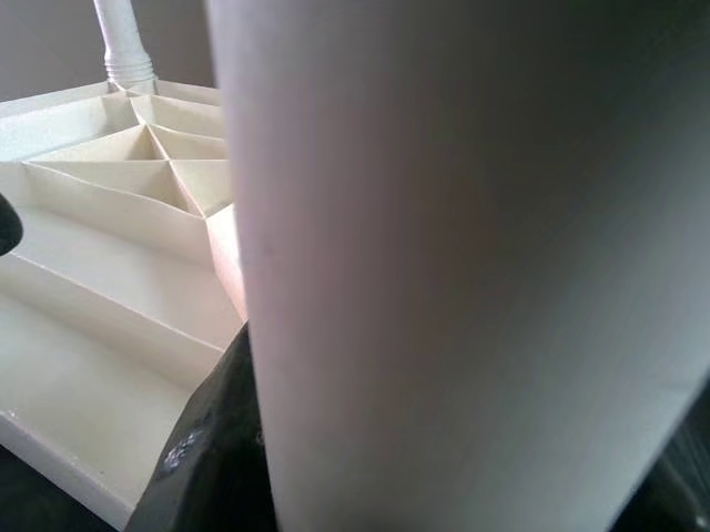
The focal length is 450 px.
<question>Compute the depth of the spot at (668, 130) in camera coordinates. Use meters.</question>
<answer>That's 0.039 meters.</answer>
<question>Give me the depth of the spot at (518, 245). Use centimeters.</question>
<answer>4.5 centimeters or so.</answer>
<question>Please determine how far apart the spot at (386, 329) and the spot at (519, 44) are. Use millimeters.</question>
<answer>I get 31 millimeters.</answer>
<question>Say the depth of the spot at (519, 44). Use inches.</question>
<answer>I'd say 1.5 inches.</answer>
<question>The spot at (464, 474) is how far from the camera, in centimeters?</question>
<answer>I'd estimate 5.9 centimeters.</answer>
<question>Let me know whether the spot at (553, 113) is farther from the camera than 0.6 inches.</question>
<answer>yes</answer>
